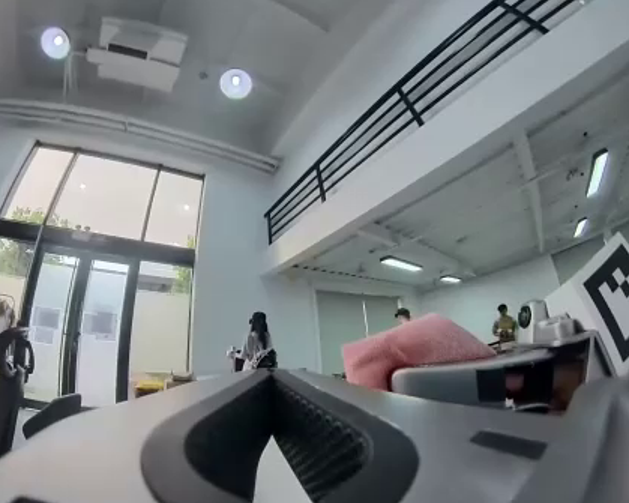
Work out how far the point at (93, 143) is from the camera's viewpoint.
9.0 feet.

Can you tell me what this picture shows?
It's a low, wide-angle view of a bright, high-ceilinged room with tall windows, an upper level with a railing, a few people in the background, and part of a gripper in the foreground.

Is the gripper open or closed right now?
The gripper's fingers look closed, with their tips meeting.

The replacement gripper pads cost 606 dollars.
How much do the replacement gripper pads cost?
606 dollars

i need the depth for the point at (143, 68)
8.1 feet.

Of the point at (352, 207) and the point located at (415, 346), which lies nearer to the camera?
The point located at (415, 346).

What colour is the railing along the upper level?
Black

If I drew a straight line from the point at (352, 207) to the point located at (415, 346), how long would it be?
8.4 feet.

